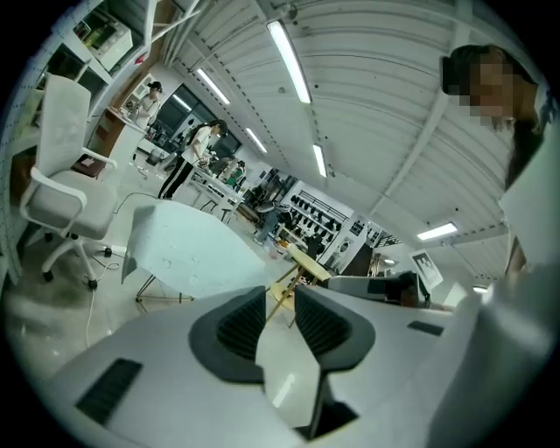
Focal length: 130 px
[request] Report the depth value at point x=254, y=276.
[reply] 56.2 centimetres
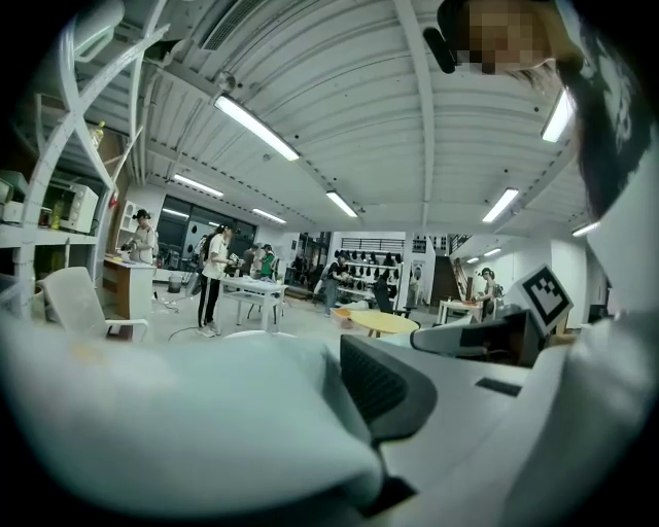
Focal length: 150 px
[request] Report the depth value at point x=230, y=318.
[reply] 230.6 centimetres
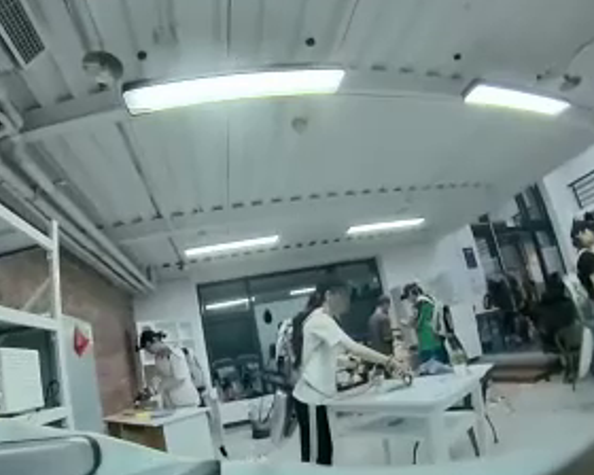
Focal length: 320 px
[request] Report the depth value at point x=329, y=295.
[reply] 207.5 centimetres
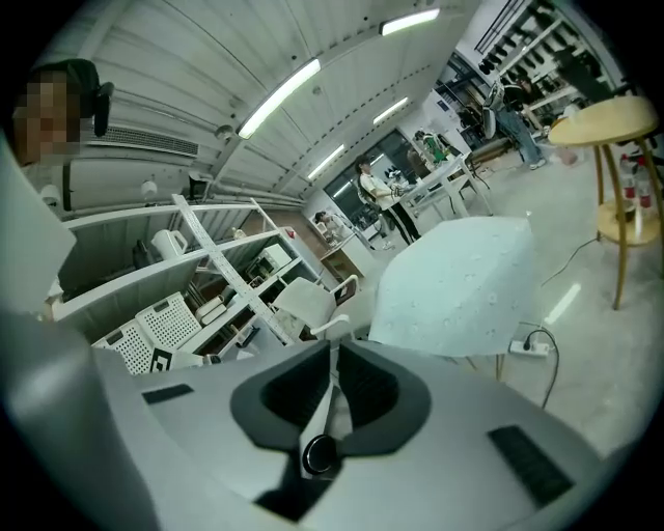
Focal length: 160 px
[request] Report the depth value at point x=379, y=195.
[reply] 183.6 centimetres
